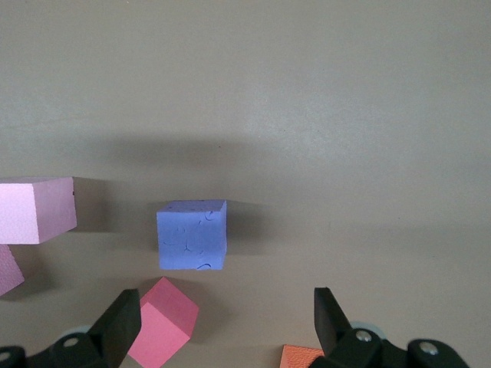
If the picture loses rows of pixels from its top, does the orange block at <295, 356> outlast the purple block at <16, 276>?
yes
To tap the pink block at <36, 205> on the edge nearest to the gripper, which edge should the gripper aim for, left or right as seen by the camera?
right
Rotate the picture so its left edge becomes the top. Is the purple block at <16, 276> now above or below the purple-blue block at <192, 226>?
above
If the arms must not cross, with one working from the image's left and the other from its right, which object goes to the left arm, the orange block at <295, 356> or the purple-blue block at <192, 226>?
the purple-blue block
